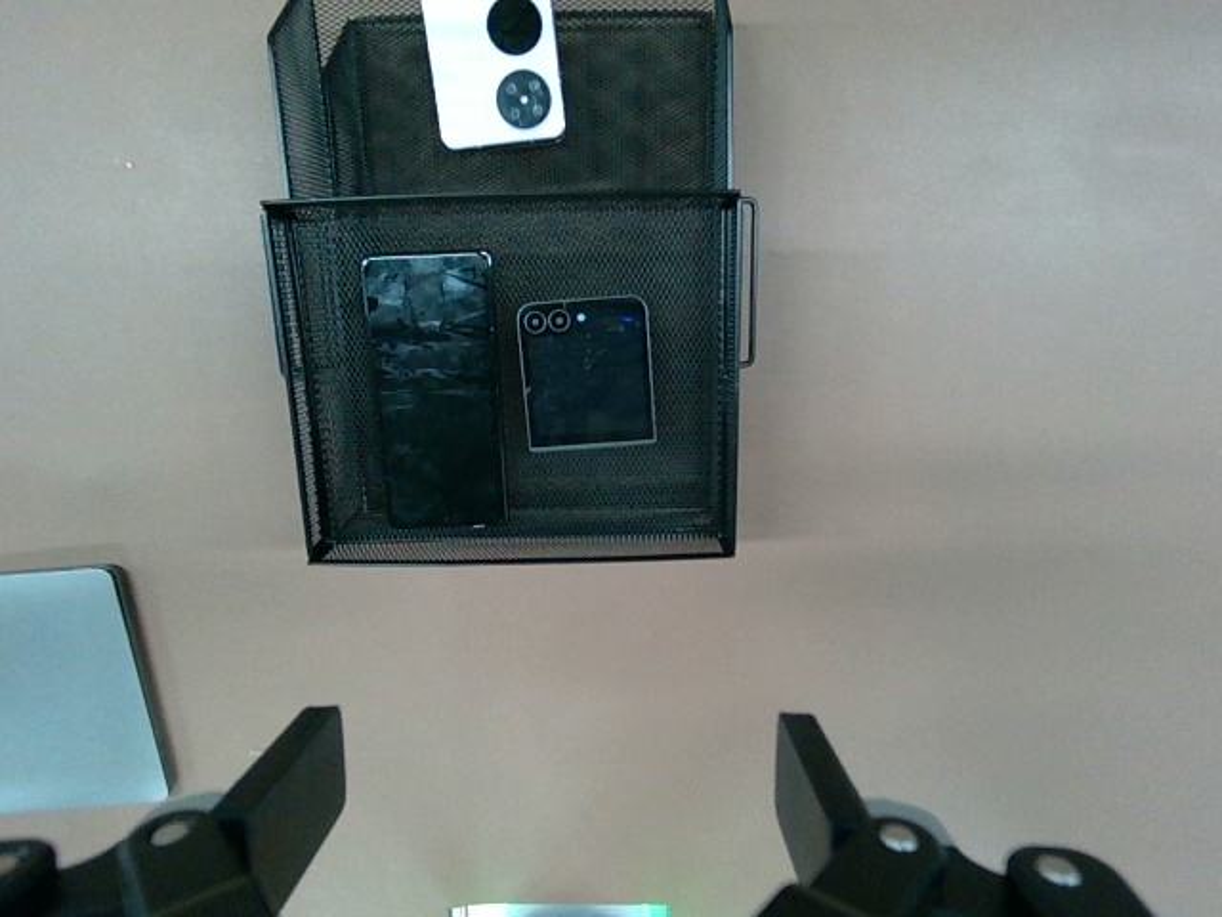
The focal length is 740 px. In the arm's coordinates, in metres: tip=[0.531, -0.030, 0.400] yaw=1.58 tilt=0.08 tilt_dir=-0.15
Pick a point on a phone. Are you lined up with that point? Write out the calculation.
Phone: pixel (426, 300)
Going straight down, the gripper lands at: (603, 434)
Offset right in the picture ~ -0.092 m
Offset up in the picture ~ 0.098 m
Picture right, in the arm's axes = (cos(yaw), sin(yaw)) = (cos(1.58), sin(1.58)) = (-0.009, 1.000)
Picture up, in the arm's axes = (-sin(yaw), cos(yaw)) = (-1.000, -0.009)
Move = offset right * picture right + offset up * picture up = -0.092 * (-0.009, 1.000) + 0.098 * (-1.000, -0.009) = (-0.097, -0.093) m
New position = tip + move = (0.531, -0.030) + (-0.097, -0.093) = (0.434, -0.123) m
Distance to move = sqrt((-0.097)**2 + (-0.093)**2) = 0.134 m
Lined up (within 0.02 m)? 0.134 >= 0.02, so no
